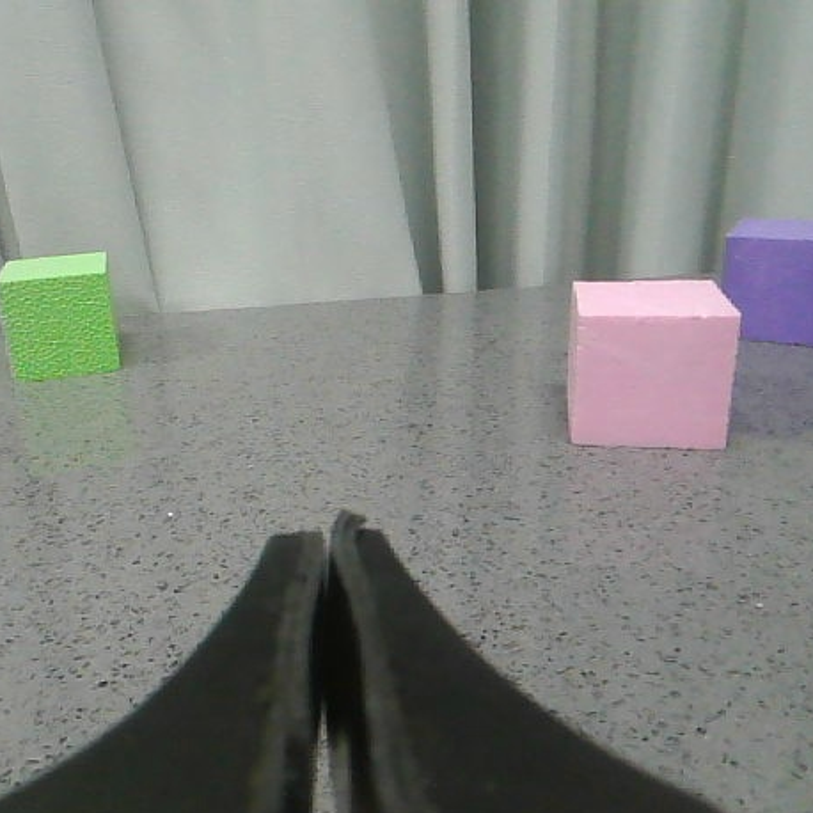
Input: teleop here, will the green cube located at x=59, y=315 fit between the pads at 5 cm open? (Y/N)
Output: N.
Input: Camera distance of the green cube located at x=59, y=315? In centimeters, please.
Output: 49.9 cm.
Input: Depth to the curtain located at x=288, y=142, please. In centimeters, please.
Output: Maybe 61.0 cm.
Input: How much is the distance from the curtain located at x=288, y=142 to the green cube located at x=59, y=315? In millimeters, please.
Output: About 212 mm.
